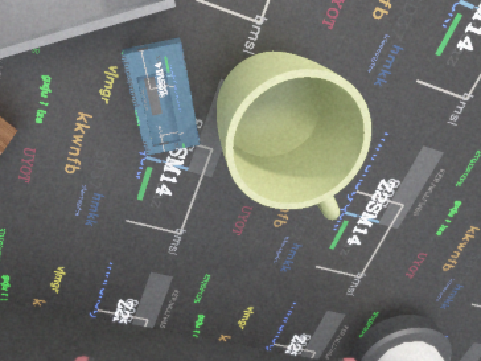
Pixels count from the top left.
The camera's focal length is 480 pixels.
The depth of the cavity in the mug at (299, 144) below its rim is 6.4 centimeters.
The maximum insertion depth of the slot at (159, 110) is 0.4 centimeters.
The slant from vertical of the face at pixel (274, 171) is 4 deg.
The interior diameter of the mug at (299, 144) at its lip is 7.5 centimeters.
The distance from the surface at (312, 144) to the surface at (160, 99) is 10.8 centimeters.
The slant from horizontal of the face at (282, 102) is 0 deg.
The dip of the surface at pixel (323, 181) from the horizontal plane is 89 deg.
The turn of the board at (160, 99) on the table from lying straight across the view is 82 deg.
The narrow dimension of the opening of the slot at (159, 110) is 1.9 centimeters.
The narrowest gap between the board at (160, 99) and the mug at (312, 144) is 1.3 centimeters.
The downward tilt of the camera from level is 62 deg.
